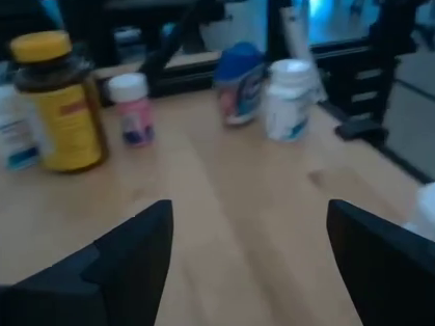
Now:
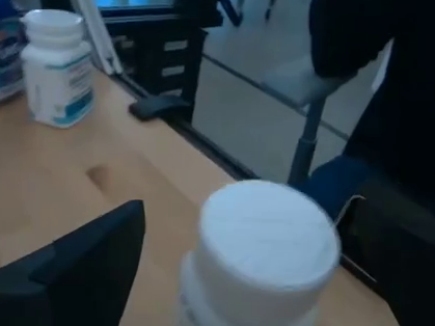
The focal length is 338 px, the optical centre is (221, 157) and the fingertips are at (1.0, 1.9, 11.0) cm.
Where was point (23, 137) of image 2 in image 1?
[262, 149]
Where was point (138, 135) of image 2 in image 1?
[344, 151]
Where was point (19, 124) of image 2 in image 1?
[258, 139]
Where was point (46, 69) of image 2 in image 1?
[283, 101]
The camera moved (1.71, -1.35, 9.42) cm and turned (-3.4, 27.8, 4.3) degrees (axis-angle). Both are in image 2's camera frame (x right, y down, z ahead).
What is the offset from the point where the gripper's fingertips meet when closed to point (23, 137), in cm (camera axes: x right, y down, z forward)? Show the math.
In image 1: (262, 149)
Lens distortion: small
Without the rotation = (262, 149) rotated by (3.4, -27.8, -4.3) degrees = (90, 131)
Shift in x = 90 - 23 = 67 px
Pixels from centre = 90 - 221 = -131 px
Depth = (focal length * move right - pixels from centre * move ahead) / shift = (338 * 1.71 - (-131) * 9.42) / 67 = (577.98 - (-1234.02)) / 67 = 1812 / 67 = 27.0 cm
Right of the camera ≈ -16.0 cm
Down from the camera ≈ -1.6 cm
Offset = (right, down, depth) - fingertips = (-16.0, -1.6, 27.0) - (1.0, 1.9, 11.0) = (-17.0, -3.5, 16.0) cm
Would closing now pinch that exact spot? no
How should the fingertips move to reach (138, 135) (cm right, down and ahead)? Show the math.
In image 1: (344, 151)
Lens distortion: small
Without the rotation = (344, 151) rotated by (3.4, -27.8, -4.3) degrees = (173, 129)
Shift in x = 173 - 138 = 35 px
Pixels from centre = 173 - 221 = -48 px
Depth = (focal length * move right - pixels from centre * move ahead) / shift = (338 * 1.71 - (-48) * 9.42) / 35 = (577.98 - (-452.16)) / 35 = 1030.14 / 35 = 29.4 cm
Right of the camera = (x - centre x) * depth / focal length = (138 - 221) * 29.4 / 338 = -7.2 cm
Down from the camera = (y - centre y) * depth / focal length = (135 - 157) * 29.4 / 338 = -1.9 cm
Offset = (right, down, depth) - fingertips = (-7.2, -1.9, 29.4) - (1.0, 1.9, 11.0) = (-8.2, -3.8, 18.4) cm
Would closing now pinch that exact spot? no
